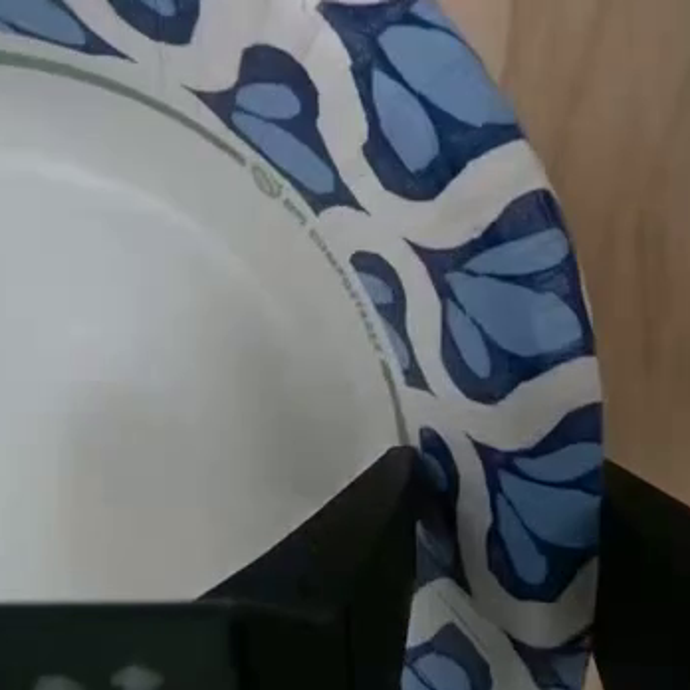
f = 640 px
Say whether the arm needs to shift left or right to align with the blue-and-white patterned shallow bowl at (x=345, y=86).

Left

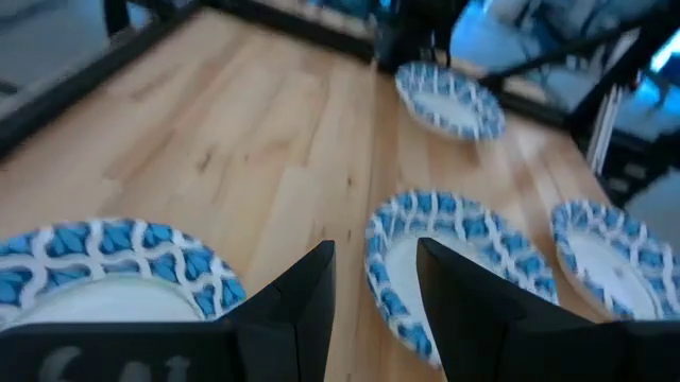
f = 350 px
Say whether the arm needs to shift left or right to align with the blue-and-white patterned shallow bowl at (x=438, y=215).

Right

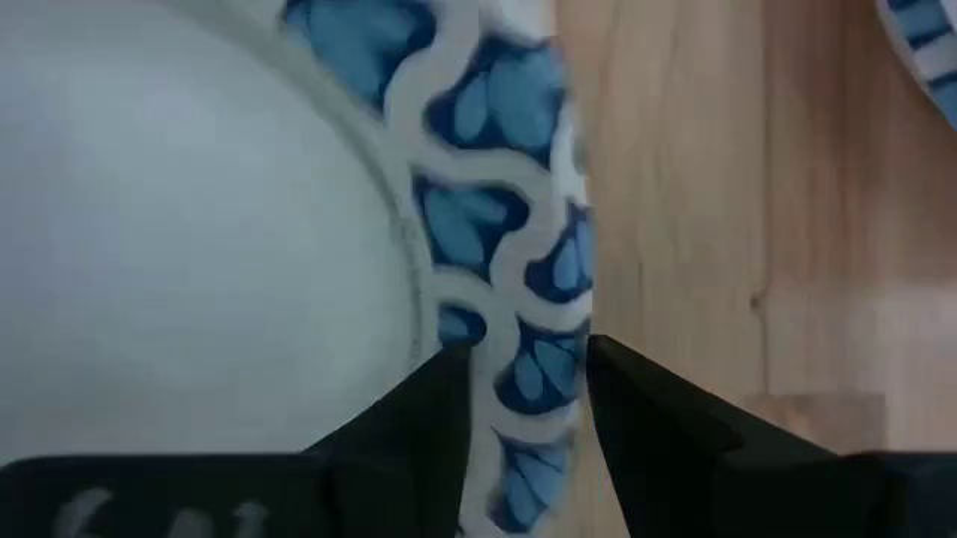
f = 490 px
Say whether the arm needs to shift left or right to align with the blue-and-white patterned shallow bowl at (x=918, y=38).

Right

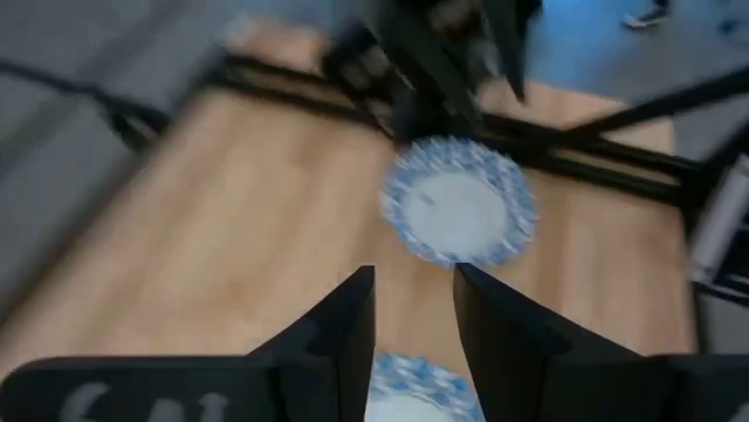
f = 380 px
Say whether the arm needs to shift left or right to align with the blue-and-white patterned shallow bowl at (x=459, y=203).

Right

